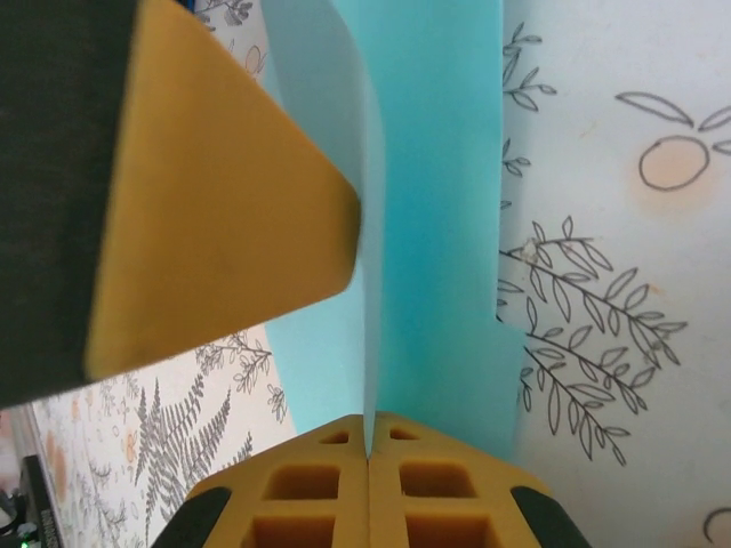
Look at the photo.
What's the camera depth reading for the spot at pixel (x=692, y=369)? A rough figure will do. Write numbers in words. sixty-three millimetres
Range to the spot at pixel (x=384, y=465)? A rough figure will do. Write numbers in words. seventy millimetres
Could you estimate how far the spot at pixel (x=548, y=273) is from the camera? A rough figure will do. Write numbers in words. seventy-eight millimetres
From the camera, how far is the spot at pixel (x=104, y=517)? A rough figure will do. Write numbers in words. two hundred fifty-three millimetres
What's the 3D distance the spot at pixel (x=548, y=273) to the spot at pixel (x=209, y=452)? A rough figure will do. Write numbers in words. one hundred forty-one millimetres
